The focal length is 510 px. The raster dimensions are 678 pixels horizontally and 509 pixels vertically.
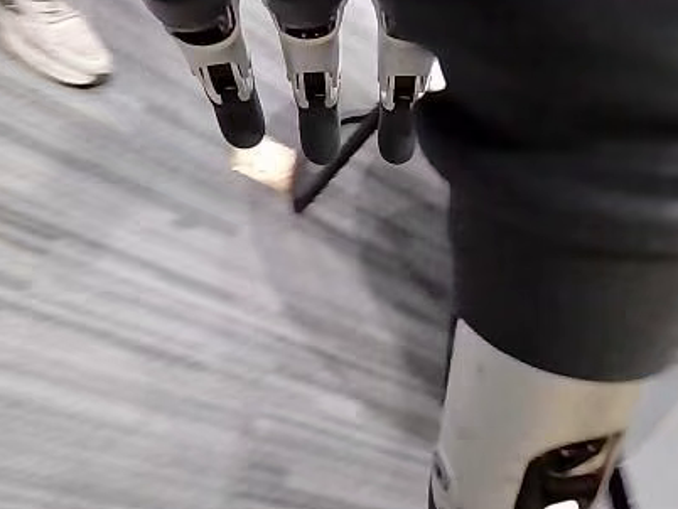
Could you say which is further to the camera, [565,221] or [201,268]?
[201,268]

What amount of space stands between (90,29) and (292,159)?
373mm

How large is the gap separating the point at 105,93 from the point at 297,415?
567 mm

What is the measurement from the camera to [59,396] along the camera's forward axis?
55.9 centimetres

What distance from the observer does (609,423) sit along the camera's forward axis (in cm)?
7.8

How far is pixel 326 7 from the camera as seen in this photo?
0.11 m

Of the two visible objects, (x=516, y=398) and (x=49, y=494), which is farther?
(x=49, y=494)

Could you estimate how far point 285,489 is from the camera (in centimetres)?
63.4

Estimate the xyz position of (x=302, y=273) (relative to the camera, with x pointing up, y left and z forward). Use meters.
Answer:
(-0.032, 0.059, 0.845)

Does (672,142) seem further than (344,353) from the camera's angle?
No

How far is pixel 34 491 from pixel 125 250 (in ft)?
0.99

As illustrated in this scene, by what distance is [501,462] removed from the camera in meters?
0.08

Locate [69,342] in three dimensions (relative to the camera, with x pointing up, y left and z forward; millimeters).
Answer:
(-101, 303, 594)

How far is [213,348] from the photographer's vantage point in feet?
2.25

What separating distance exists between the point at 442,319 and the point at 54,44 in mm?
786

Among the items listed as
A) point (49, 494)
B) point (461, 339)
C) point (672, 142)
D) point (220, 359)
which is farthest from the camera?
point (220, 359)

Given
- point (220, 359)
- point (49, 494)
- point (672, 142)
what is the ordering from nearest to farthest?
1. point (672, 142)
2. point (49, 494)
3. point (220, 359)

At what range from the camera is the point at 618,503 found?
91.6 centimetres

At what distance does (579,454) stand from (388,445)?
72.6 cm

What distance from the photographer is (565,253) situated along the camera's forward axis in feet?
0.22

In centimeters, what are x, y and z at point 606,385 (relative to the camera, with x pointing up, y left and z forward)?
(-1.9, -3.9, 7.1)

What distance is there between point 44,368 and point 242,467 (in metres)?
0.25

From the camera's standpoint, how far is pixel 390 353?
34.00 inches
